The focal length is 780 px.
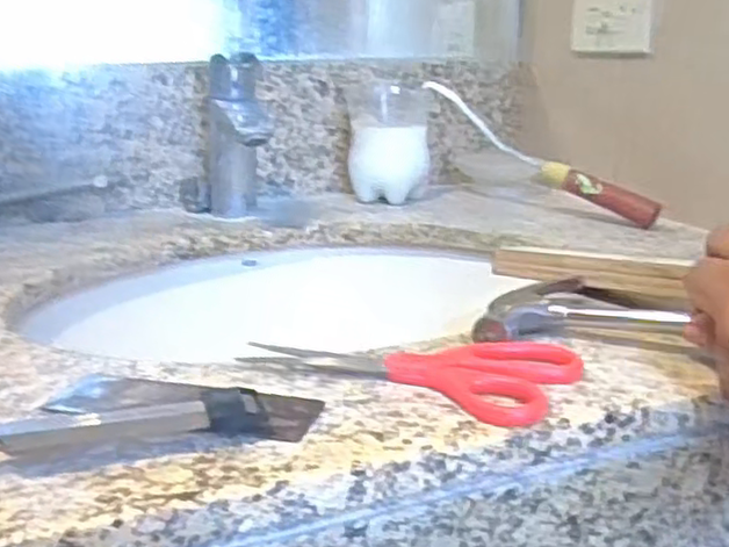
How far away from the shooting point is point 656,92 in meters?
0.827

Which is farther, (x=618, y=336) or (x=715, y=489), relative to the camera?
(x=618, y=336)

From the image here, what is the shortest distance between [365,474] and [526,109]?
2.421ft

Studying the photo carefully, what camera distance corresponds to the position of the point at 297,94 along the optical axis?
0.872 metres

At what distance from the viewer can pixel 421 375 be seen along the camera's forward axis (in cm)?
39.4

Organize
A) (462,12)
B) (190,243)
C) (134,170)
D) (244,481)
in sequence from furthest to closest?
1. (462,12)
2. (134,170)
3. (190,243)
4. (244,481)

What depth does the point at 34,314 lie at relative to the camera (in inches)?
24.27

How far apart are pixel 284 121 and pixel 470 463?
59.7 centimetres

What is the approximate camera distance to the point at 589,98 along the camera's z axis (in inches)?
35.69

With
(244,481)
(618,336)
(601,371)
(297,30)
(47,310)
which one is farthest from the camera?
(297,30)

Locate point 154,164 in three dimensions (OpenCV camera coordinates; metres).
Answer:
(-0.221, -0.115, 0.830)

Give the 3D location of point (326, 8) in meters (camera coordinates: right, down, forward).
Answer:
(-0.083, -0.579, 1.720)

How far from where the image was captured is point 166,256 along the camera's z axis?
70.4 cm

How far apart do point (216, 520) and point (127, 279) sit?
1.345ft

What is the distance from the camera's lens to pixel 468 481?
0.352m

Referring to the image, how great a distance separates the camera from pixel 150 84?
2.657ft

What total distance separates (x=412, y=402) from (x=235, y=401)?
8.9cm

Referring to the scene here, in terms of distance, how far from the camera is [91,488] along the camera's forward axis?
1.027 ft

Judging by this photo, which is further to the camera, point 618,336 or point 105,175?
point 105,175

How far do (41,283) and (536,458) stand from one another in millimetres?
412

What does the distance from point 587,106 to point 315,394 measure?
2.100 ft

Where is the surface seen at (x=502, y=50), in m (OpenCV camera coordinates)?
(0.175, -0.284, 1.001)

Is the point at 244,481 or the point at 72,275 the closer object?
the point at 244,481
